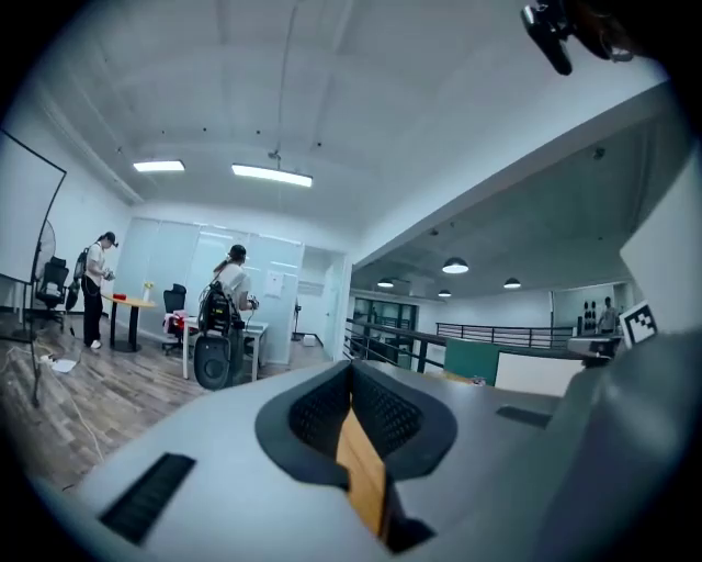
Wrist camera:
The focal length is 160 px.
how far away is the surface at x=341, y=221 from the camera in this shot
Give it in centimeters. 359 centimeters
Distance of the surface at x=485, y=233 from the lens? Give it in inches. 126 inches
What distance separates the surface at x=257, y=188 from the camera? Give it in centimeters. 296 centimeters
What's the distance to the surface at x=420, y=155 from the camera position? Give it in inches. 69 inches
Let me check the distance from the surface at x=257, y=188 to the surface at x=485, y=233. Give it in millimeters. 5237 millimeters
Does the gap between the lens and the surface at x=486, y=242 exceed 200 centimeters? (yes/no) Yes
